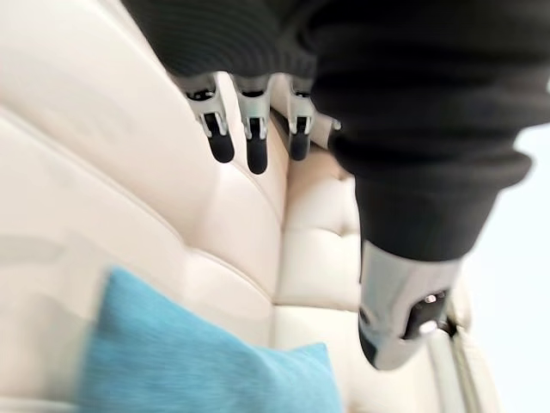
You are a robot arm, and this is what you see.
what's the real distance the spot at (374,224) to the spot at (136,214)
I need it in centimeters. Tell me briefly.

About 29.8 centimeters apart.

Where along the depth axis is the spot at (374,224), counting from the camera? I need it in centimeters. Tell me briefly.

The spot at (374,224) sits about 7.1 centimeters away.

Along the optical axis, what's the offset from the spot at (399,220) to the spot at (231,72)? I need it in centimeters. Tell me briefly.

Around 2.2 centimeters deeper.

Given the spot at (417,296) and the spot at (459,117), return the one closer to the camera. Tell me briefly.

That's the spot at (459,117).

Please report the distance between the lens and the spot at (136,214). I need it in centimeters. Tell me briefly.

Maybe 30.0 centimeters.

Depth of the spot at (72,353) from the viewer? I need it in centimeters. Tell me briefly.

Somewhere near 21.0 centimeters.

